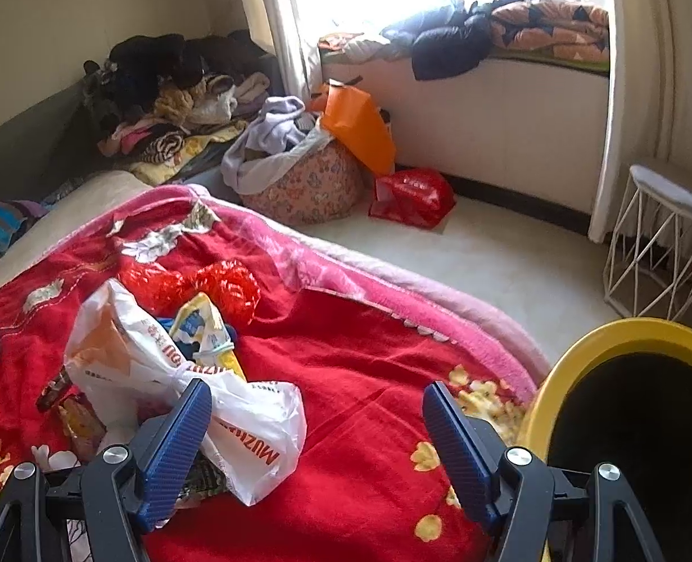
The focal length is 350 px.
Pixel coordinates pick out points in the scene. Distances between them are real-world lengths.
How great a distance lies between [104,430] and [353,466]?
181mm

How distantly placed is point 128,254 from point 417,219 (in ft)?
3.793

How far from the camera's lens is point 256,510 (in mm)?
156

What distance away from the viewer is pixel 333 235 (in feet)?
4.608

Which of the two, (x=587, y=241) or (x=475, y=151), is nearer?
(x=587, y=241)

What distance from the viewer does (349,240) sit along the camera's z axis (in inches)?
53.24

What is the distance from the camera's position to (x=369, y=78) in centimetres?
144.8

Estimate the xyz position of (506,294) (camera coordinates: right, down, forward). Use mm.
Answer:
(507, 37, 1004)

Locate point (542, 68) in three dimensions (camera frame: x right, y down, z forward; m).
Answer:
(0.716, -0.763, 0.911)

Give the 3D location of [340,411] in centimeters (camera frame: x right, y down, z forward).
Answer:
(-0.3, 8.4, 21.2)

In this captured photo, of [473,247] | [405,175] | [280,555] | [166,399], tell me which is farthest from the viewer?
[405,175]

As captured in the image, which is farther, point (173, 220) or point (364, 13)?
point (364, 13)

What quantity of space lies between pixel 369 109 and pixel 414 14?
52.9 centimetres

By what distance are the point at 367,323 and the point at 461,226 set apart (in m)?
1.174

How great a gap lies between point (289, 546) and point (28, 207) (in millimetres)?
1703

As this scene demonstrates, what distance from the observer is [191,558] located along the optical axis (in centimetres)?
12.9

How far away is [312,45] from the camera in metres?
1.498

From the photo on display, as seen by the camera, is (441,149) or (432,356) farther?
(441,149)

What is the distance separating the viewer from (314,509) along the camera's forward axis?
157mm

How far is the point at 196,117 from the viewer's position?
1.426 metres

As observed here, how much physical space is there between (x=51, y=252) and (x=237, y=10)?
2.001 m

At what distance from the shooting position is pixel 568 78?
0.866 meters

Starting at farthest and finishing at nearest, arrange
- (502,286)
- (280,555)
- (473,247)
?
(473,247) → (502,286) → (280,555)
